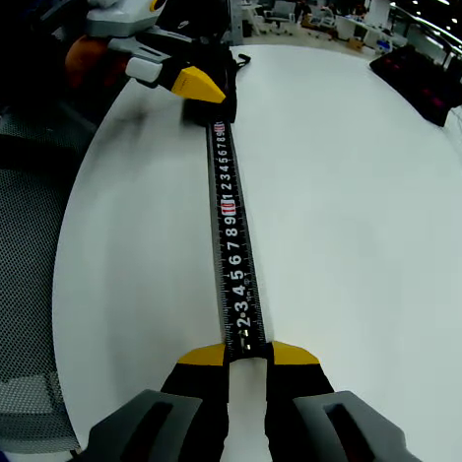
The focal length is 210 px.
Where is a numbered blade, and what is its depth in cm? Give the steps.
Location: (231, 235)
Opposite edges: (215, 243), (248, 237)
Size in the image = sqrt((248 - 215)**2 + (243 - 237)**2) = 34 px
Actual size ~ 2.1 cm
Depth = focal length * actual size / size in the image = 210 * 2.1 / 34 = 13.0 cm
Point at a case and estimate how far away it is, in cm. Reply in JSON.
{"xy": [219, 112], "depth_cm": 19.3}
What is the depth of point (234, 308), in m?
0.113
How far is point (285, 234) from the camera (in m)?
0.155
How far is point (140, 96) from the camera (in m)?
0.266
